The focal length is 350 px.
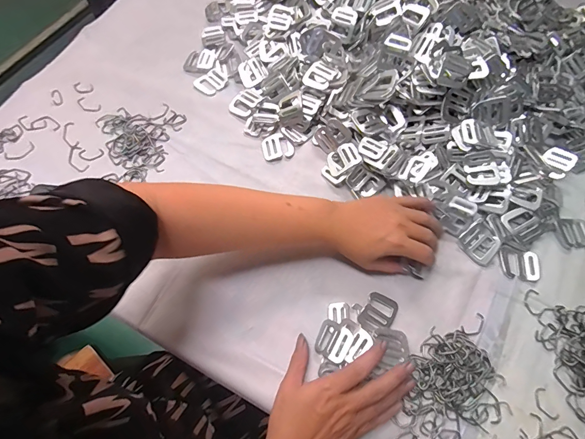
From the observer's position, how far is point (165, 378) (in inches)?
17.46

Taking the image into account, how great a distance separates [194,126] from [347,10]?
0.29m

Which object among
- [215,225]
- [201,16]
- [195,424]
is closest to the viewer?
[215,225]

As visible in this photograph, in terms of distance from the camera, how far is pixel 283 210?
374 millimetres

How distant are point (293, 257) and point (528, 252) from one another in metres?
0.30

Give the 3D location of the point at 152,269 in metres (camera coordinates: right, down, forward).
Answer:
(-0.170, 0.061, 0.426)

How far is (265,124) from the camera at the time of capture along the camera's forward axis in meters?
0.51

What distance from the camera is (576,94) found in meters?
0.52

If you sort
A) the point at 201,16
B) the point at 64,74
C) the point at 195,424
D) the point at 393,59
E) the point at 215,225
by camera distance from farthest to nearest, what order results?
the point at 201,16
the point at 64,74
the point at 393,59
the point at 195,424
the point at 215,225

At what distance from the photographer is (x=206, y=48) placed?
22.49 inches

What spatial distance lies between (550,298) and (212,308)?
0.41 metres

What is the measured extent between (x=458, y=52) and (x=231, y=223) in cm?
37.5

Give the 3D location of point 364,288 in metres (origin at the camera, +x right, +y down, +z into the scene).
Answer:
(0.088, 0.084, 0.421)

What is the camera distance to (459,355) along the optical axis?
38.6 cm

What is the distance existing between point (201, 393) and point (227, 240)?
8.35 inches

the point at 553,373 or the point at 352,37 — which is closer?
the point at 553,373

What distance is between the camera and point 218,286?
0.42 meters

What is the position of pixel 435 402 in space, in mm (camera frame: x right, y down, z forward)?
(154, 197, 369)

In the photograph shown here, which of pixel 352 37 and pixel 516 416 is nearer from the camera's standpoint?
pixel 516 416

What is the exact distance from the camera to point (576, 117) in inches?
19.41

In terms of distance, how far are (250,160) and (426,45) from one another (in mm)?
295

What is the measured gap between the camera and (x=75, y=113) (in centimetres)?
52.5

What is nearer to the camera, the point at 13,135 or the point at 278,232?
the point at 278,232
